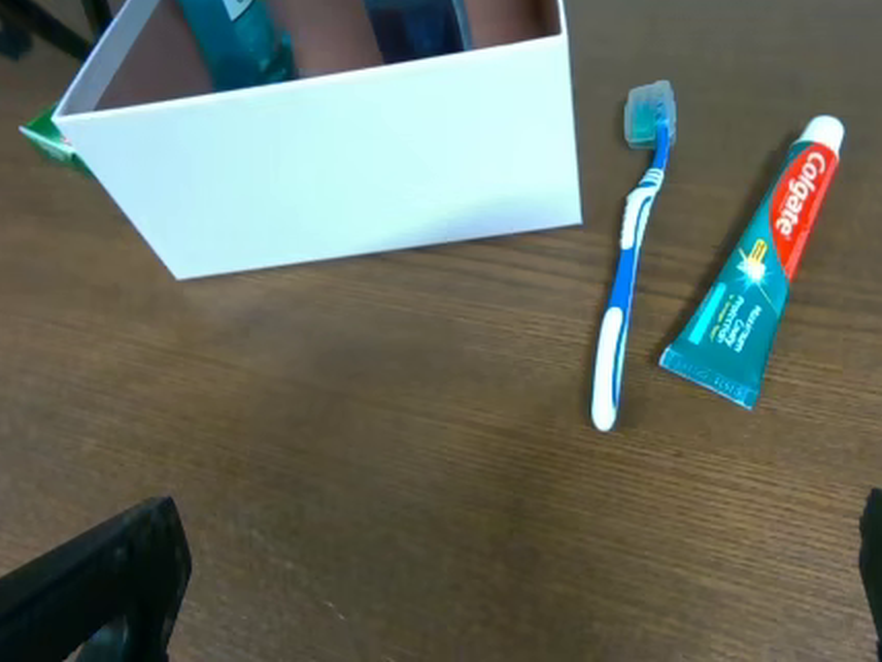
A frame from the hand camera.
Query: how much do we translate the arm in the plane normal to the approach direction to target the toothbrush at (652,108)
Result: 69mm right and 16mm up
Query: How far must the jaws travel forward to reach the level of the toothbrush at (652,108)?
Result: about 261mm
